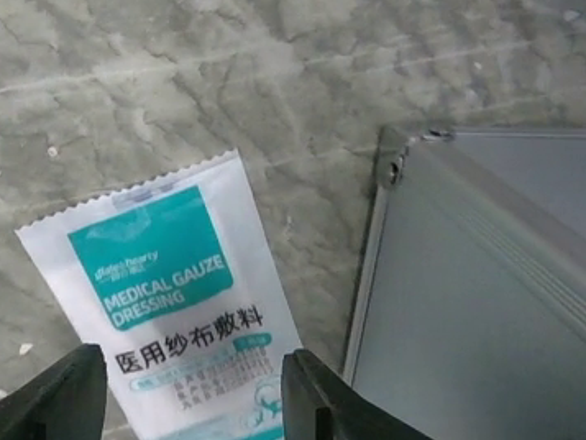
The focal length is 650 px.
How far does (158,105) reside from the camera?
0.507 ft

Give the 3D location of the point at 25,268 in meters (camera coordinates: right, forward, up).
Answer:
(-0.070, 0.163, -0.012)

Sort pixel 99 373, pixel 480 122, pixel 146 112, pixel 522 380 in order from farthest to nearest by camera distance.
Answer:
1. pixel 480 122
2. pixel 146 112
3. pixel 99 373
4. pixel 522 380

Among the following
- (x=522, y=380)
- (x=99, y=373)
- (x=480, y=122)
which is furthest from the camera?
(x=480, y=122)

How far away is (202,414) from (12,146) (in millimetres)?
99

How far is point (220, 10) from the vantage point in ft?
0.490

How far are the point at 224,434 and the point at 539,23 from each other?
0.475 ft

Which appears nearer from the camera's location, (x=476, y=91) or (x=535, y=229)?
(x=535, y=229)

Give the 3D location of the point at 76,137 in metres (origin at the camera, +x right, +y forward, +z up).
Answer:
(-0.052, 0.153, 0.020)

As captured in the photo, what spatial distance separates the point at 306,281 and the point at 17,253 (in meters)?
0.079

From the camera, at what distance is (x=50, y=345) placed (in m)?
0.174

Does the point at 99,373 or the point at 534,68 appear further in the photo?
the point at 534,68

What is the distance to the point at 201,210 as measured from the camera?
0.166 meters

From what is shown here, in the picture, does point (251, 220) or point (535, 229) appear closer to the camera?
point (535, 229)

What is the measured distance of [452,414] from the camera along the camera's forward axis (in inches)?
5.26

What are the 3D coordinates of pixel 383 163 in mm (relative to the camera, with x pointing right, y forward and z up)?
(22, 167, 14)

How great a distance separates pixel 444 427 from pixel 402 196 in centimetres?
5.5

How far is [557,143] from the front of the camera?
0.552 feet

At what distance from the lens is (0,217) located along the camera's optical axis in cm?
15.6

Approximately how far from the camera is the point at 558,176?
0.144 metres

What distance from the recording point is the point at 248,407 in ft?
0.651

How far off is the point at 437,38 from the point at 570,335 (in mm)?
89

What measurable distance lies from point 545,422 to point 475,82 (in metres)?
0.095
